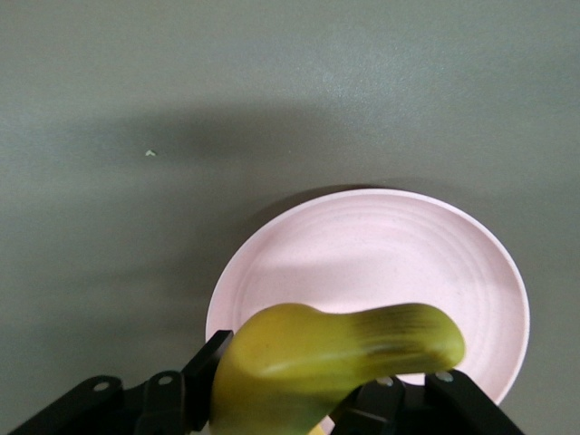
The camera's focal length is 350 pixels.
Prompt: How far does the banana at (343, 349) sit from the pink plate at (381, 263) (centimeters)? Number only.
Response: 11.9

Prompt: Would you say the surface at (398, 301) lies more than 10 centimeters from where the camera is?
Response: Yes.

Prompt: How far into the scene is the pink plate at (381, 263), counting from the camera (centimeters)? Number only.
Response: 21.8

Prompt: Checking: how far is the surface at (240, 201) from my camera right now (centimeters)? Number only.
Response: 21.6

